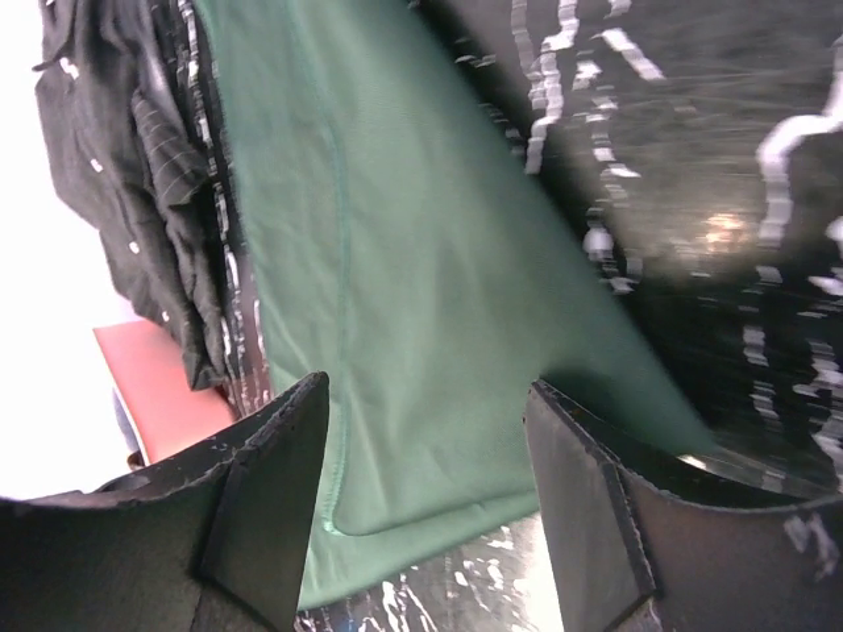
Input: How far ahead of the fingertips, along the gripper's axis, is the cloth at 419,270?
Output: Approx. 0.058 m
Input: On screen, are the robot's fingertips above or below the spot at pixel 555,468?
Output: Above
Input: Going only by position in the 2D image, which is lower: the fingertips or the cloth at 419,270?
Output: The fingertips
